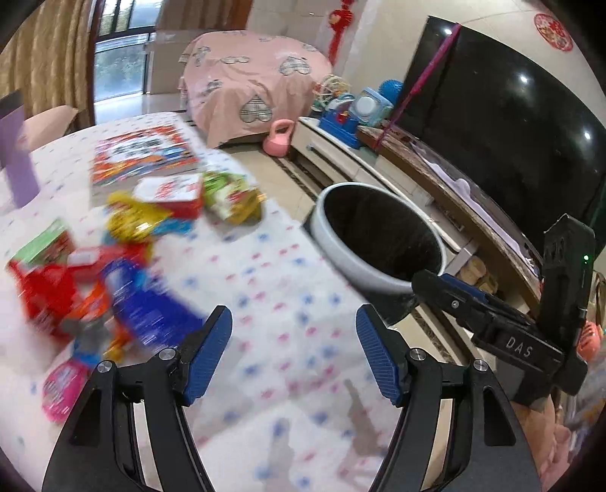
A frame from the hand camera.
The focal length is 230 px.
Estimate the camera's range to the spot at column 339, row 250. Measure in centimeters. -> 24.8
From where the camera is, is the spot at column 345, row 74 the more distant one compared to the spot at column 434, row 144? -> yes
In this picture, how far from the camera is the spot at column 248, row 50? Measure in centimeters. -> 122.2
